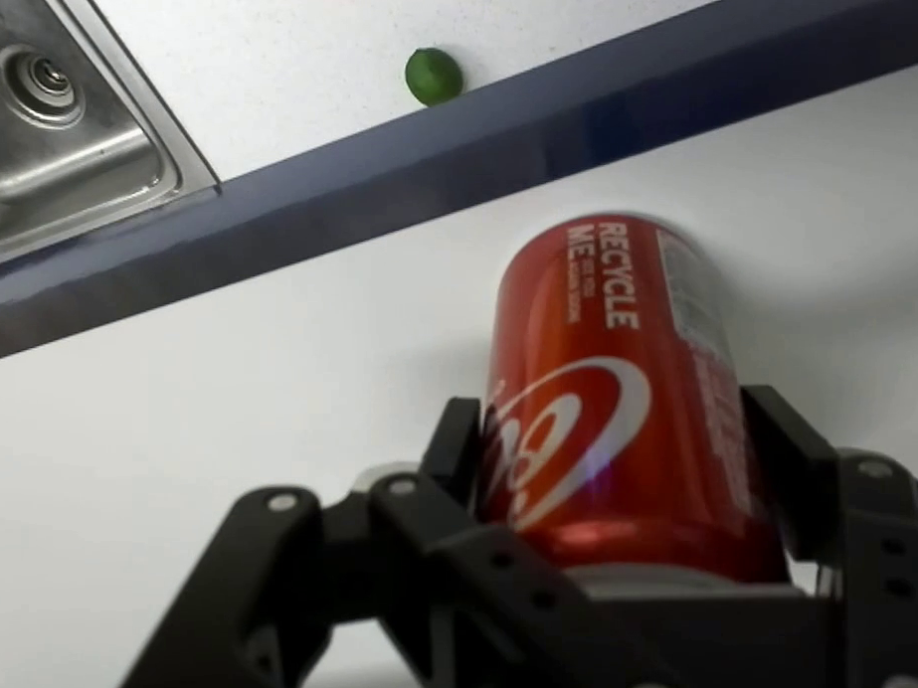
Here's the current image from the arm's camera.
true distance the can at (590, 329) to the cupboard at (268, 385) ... 4.6 inches
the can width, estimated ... 2.0 inches
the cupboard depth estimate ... 8.9 inches
